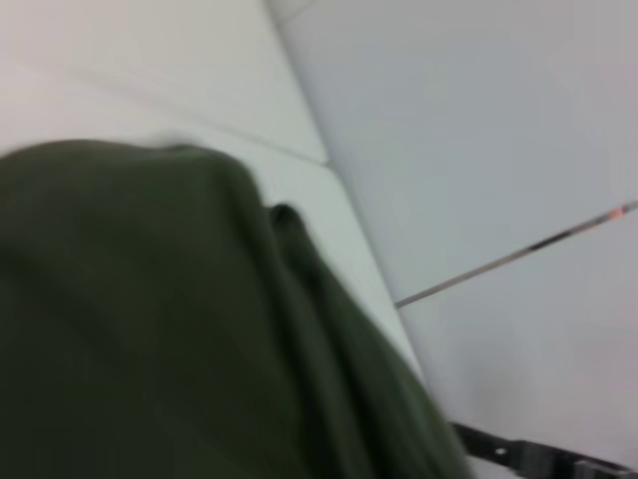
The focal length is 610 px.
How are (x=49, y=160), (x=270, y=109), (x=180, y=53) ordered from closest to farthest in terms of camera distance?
(x=49, y=160), (x=180, y=53), (x=270, y=109)

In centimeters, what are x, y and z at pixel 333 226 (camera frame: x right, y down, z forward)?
(2.2, -1.8, 62.7)

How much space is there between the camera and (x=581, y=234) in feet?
1.956

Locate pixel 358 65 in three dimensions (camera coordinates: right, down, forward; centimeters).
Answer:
(5.3, -20.5, 70.2)

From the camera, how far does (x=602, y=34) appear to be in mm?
591

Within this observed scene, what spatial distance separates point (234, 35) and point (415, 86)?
0.202 metres

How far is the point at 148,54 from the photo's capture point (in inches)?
18.25

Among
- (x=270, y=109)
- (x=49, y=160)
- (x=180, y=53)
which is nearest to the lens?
(x=49, y=160)

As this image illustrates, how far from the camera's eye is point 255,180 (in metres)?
0.519

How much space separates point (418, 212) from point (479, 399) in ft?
0.681

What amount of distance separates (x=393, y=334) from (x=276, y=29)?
39.8cm

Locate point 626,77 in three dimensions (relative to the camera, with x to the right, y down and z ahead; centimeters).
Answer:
(29.8, -15.8, 58.2)

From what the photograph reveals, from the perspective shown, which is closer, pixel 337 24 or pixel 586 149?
pixel 586 149

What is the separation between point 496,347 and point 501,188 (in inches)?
6.49

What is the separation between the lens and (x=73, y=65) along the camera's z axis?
14.83 inches

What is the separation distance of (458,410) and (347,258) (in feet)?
0.654

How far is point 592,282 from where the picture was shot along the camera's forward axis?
591 mm

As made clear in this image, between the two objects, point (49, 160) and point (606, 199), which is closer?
point (49, 160)

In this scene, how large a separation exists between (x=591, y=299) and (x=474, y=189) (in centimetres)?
15.8

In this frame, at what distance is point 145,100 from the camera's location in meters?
0.428

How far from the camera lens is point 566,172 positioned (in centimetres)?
60.4

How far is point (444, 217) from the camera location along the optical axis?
0.656 meters
